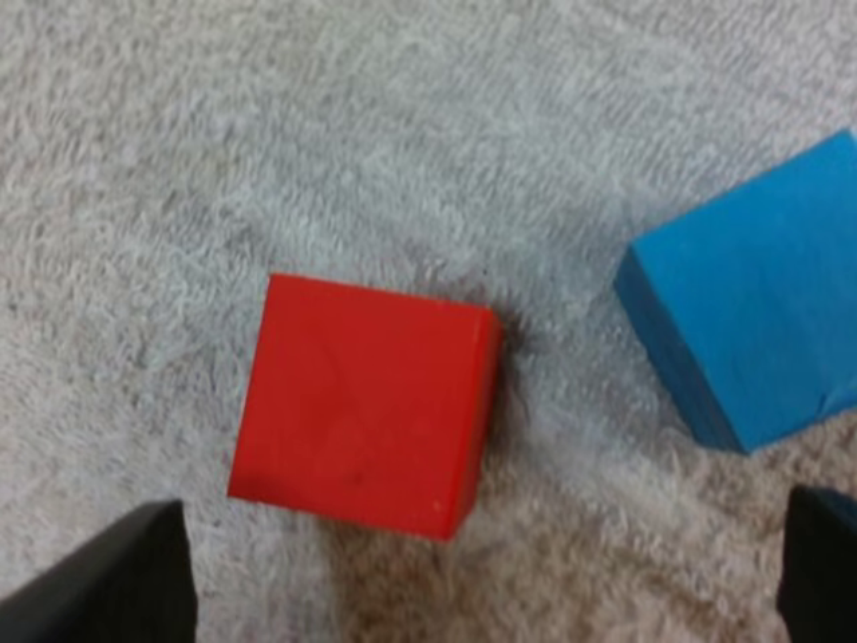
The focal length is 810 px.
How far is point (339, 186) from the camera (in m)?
0.187
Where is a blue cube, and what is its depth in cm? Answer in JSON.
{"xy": [739, 291], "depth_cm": 12.8}
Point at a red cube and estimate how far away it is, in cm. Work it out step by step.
Position in the image: (367, 409)
Endpoints: (346, 518), (389, 292)
Size in pixels = sqrt((389 - 346)^2 + (518 - 292)^2) = 230 px
Physical size ≈ 4.0 cm
Depth = focal length * physical size / size in pixels = 810 * 4.0 / 230 = 14.1 cm
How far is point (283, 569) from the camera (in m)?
0.180
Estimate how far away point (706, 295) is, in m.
0.128
